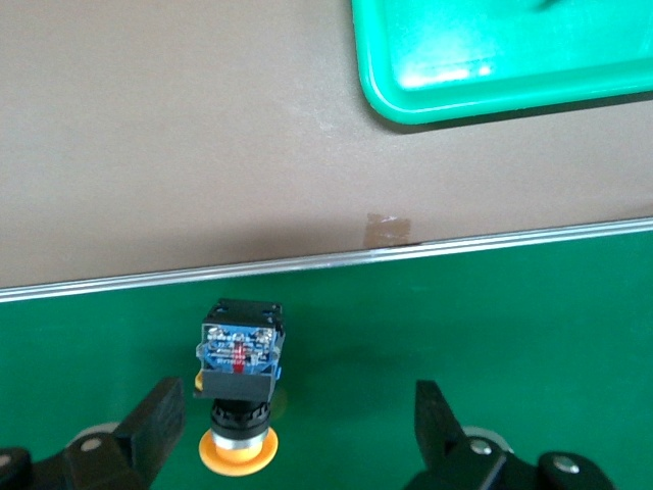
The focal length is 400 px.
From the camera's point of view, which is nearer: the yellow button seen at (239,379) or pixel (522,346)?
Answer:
the yellow button seen at (239,379)
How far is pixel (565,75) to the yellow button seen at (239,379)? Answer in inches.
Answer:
approximately 9.8 inches
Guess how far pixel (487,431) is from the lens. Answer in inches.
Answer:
approximately 7.9 inches
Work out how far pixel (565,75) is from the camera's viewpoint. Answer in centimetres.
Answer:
approximately 23.5 centimetres
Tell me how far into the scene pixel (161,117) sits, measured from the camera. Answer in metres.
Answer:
approximately 0.254 metres
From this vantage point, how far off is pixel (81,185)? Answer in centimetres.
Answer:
approximately 26.3 centimetres
